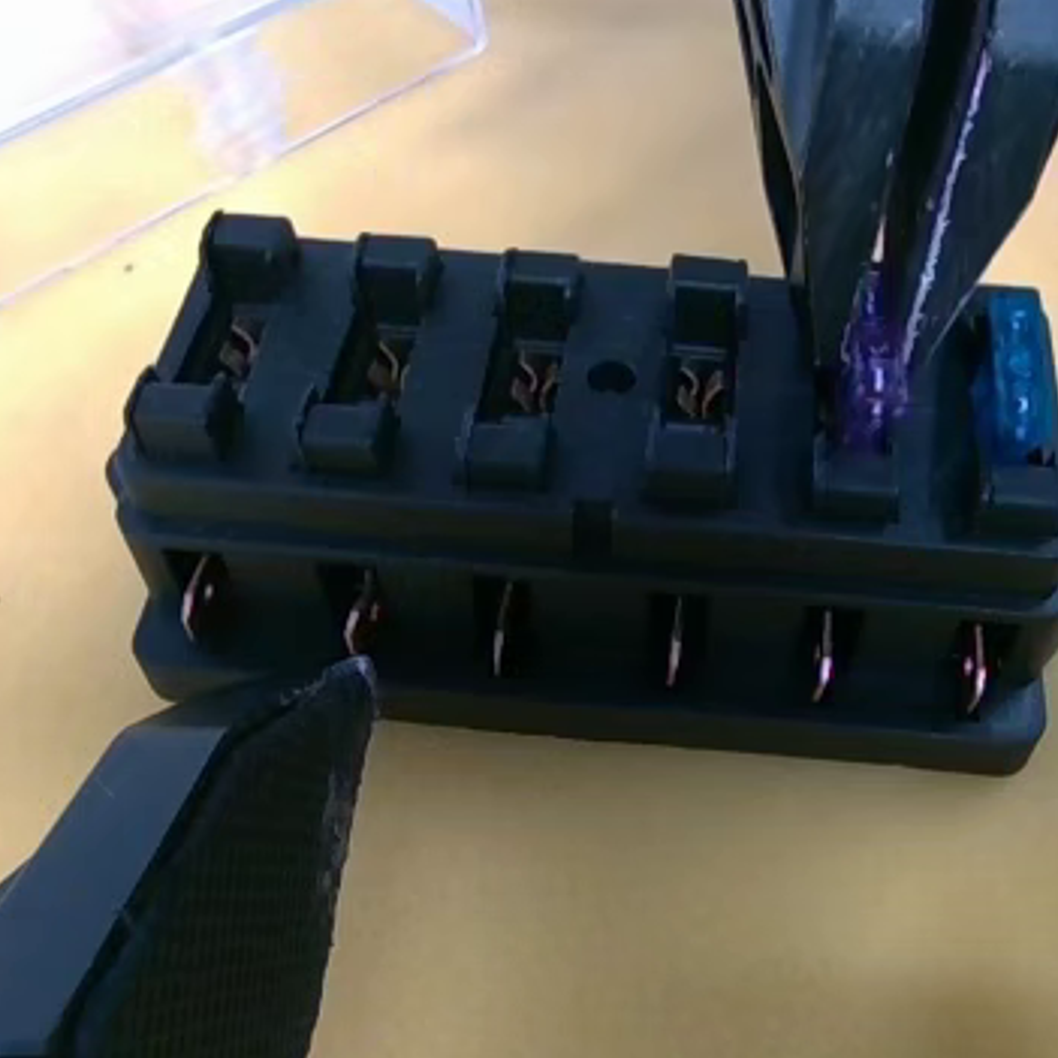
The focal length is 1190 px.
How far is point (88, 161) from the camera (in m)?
0.183
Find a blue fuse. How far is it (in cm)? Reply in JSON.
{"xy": [1011, 393], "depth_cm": 11.5}
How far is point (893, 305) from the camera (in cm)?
11.0
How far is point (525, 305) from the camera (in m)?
0.125
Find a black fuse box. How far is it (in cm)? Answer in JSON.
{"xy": [541, 483], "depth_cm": 11.4}
